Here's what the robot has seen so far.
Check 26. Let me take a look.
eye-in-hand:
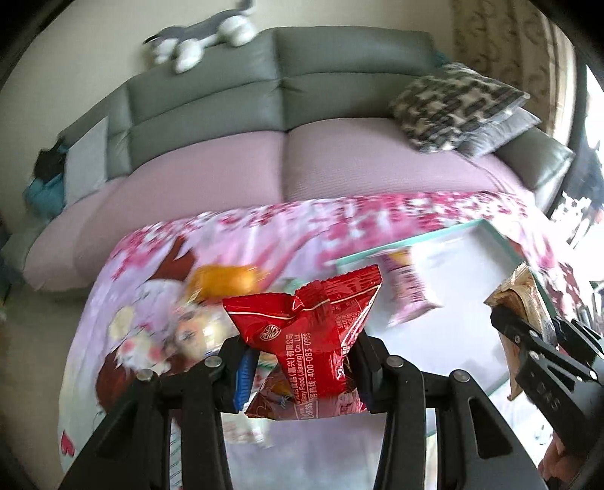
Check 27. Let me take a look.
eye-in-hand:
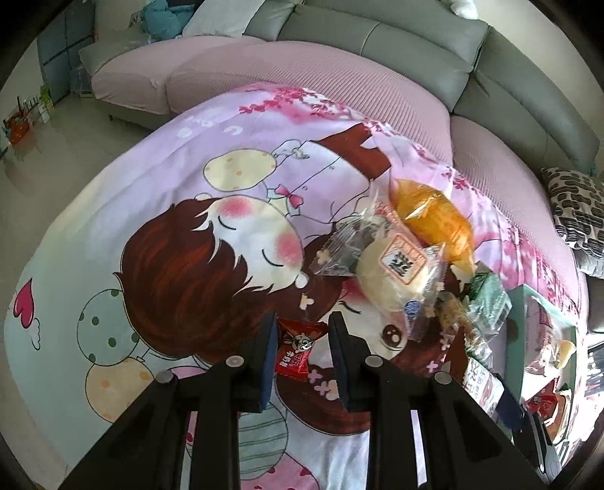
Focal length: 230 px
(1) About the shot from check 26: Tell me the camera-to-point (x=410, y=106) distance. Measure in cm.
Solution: 52.2 cm
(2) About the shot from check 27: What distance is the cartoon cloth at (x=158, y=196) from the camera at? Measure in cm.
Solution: 17.5 cm
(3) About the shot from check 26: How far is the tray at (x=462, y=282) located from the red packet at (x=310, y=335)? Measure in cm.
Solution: 29.3 cm
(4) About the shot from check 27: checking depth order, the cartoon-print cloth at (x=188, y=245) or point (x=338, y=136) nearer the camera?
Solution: The cartoon-print cloth at (x=188, y=245)
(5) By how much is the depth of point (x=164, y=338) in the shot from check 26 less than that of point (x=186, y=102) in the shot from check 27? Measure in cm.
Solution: 19.3 cm
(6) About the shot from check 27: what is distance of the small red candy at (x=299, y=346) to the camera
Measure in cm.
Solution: 11.7 cm
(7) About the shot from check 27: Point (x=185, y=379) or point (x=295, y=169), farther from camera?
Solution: Point (x=295, y=169)
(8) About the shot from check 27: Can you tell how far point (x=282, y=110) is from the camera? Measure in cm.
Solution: 26.5 cm
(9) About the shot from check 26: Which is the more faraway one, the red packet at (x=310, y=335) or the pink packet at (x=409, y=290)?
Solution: The pink packet
